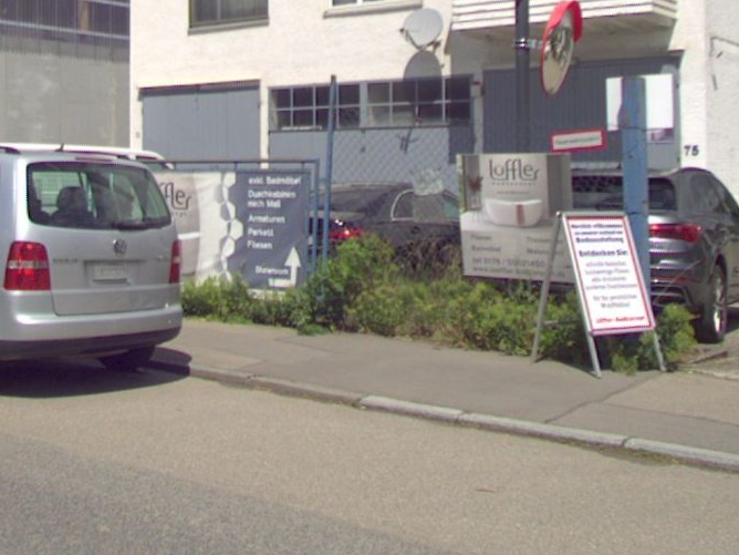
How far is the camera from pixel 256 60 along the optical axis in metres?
25.1

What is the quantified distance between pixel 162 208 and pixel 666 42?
575 inches

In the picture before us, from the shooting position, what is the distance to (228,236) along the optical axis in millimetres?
10649

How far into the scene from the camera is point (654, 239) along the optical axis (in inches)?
341

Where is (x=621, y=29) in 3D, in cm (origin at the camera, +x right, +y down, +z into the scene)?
(455, -441, 2065)

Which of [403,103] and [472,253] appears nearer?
[472,253]

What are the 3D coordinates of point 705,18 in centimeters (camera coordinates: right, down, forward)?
(580, -442, 1990)

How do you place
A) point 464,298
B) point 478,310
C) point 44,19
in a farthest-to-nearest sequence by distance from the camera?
point 44,19, point 464,298, point 478,310

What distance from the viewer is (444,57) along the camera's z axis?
22571mm

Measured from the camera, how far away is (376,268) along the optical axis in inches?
403

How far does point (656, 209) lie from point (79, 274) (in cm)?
437

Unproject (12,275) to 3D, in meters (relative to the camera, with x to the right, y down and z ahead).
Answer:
(-2.27, 0.00, 6.85)

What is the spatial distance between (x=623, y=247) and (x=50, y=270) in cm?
418

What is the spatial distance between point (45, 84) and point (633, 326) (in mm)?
31933

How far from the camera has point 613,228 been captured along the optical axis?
8.43 metres

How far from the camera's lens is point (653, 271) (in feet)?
28.4

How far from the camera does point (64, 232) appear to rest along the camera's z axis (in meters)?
6.98

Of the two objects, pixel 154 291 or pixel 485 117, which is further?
pixel 485 117

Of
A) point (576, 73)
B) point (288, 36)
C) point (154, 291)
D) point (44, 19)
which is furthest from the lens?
point (44, 19)

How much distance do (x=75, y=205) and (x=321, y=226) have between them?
2.66 m

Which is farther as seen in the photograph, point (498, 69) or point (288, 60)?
point (288, 60)

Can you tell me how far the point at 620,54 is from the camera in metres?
20.7

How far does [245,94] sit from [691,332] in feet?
59.5
